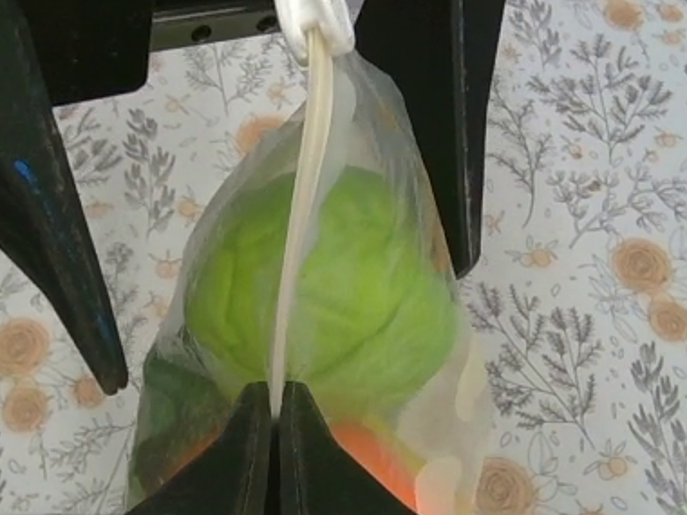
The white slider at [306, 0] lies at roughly 124 mm from the camera.
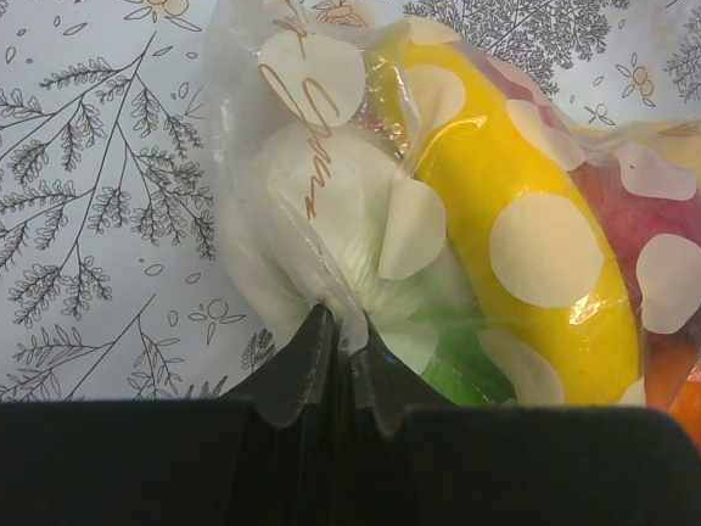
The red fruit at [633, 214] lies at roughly 148 mm from the camera.
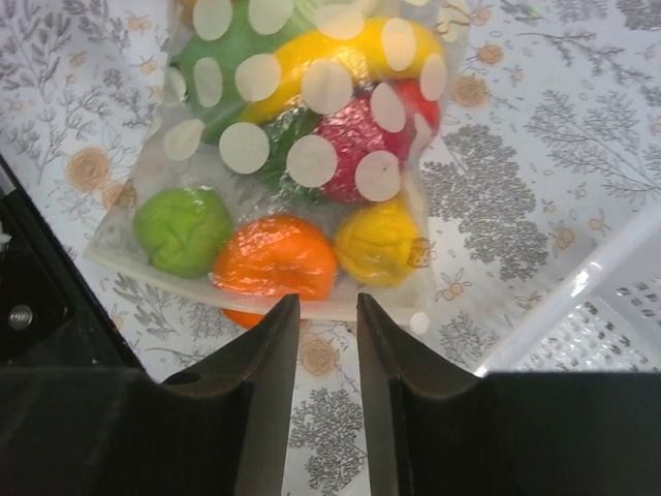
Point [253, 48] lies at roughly 233 mm from the camera.
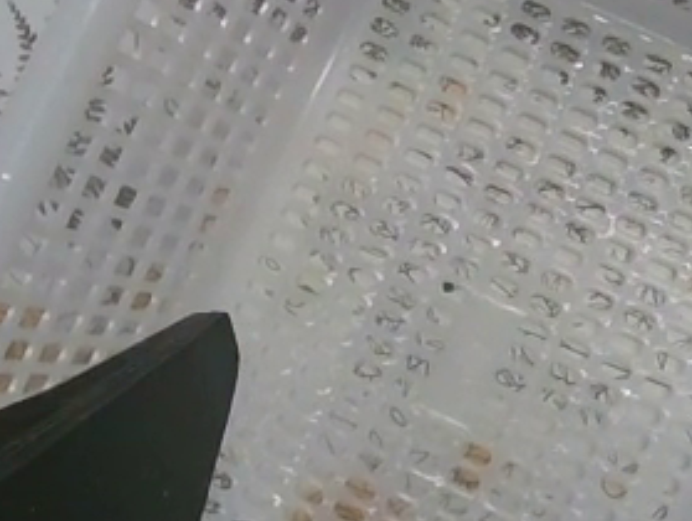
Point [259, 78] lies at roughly 339 mm from the camera.
